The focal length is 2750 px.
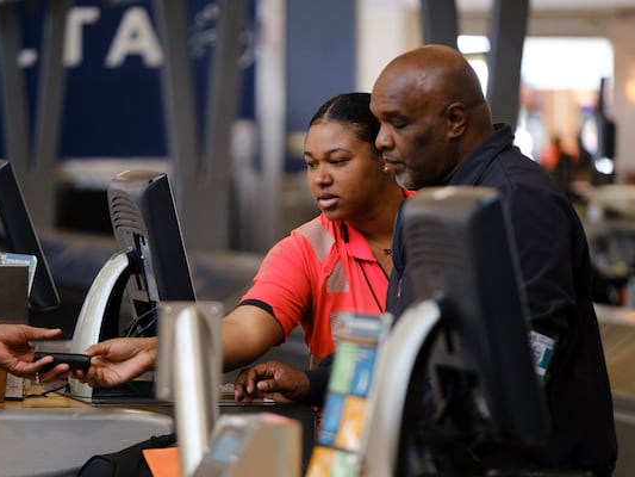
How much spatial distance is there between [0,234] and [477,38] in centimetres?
4081

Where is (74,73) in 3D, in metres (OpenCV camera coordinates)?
(-2.82, -1.92, 31.96)

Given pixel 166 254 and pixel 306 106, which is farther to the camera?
pixel 306 106

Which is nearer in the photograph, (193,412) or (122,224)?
(193,412)

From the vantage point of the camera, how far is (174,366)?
405 cm

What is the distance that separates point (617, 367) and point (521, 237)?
5.64 m

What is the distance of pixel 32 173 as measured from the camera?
27.9m

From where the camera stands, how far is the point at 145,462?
17.3 feet

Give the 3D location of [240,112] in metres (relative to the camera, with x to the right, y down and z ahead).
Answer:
(-0.79, -1.28, 28.06)

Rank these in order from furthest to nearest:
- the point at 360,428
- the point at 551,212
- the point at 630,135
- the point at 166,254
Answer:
the point at 630,135 > the point at 166,254 > the point at 551,212 > the point at 360,428

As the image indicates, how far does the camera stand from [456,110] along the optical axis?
4812 millimetres

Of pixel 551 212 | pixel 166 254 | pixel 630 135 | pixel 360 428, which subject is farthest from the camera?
pixel 630 135

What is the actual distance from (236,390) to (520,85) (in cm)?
541

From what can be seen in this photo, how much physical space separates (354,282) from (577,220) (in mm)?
1561

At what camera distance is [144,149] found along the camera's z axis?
3022 cm

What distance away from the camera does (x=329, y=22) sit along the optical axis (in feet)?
91.4

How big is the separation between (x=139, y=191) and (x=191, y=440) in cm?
188

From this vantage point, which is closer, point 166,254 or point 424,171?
point 424,171

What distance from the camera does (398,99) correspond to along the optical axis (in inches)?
188

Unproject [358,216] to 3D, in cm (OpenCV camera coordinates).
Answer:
(9, -5, 618)

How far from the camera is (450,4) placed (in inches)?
455

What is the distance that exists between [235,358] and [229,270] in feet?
38.6

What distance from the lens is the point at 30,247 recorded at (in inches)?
287
